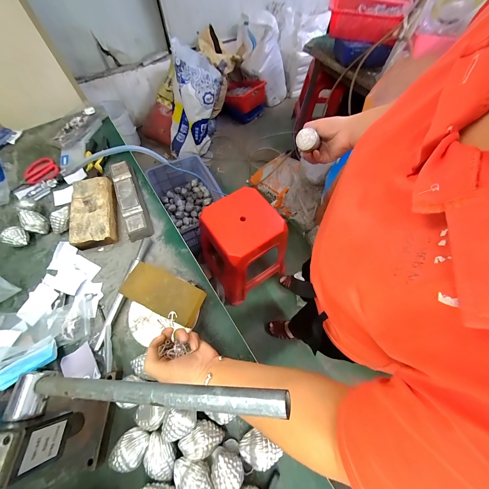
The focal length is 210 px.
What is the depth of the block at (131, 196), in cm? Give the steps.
Edges: (117, 162), (142, 238)
Real span ≈ 21.5 cm
Span in pixels = √((142 - 117)² + (238 - 162)²) = 80 px
Depth = focal length · real span / span in pixels = 210 · 21.5 / 80 = 56.4 cm
